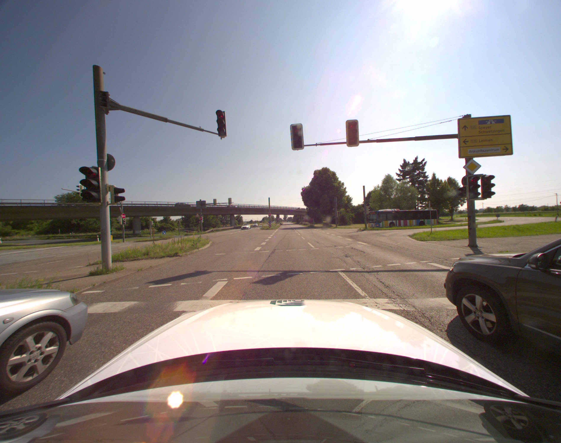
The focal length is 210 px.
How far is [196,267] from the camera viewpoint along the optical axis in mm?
7243

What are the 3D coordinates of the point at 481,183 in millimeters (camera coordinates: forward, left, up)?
(10325, -9713, 1766)

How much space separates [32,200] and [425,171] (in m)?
83.5

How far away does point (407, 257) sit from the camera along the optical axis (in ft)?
27.4

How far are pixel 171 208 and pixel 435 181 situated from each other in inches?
2595

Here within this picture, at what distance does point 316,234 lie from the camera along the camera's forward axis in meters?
24.5

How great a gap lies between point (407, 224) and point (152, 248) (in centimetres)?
3495

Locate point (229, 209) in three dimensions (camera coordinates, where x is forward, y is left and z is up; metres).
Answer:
(67.35, 17.76, 3.50)

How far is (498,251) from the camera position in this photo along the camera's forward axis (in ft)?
9.01

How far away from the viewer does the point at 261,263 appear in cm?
775

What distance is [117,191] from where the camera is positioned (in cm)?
712

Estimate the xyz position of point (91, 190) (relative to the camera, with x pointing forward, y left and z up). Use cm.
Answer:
(659, 605, 93)

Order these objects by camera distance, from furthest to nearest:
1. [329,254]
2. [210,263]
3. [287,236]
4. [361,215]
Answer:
[361,215] > [287,236] > [329,254] > [210,263]

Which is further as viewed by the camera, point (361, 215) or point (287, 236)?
point (361, 215)

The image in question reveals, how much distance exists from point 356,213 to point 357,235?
59795mm

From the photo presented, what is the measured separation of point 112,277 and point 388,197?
4755 centimetres

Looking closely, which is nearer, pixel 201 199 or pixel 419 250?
pixel 419 250

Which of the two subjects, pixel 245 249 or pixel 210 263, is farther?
pixel 245 249

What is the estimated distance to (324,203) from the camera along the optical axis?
4951cm

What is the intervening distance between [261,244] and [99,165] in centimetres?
921

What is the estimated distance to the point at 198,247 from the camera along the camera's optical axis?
1209 centimetres

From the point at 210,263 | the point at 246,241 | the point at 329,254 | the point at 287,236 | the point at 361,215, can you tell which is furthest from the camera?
the point at 361,215

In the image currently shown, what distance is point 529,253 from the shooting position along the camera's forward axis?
6.58 feet
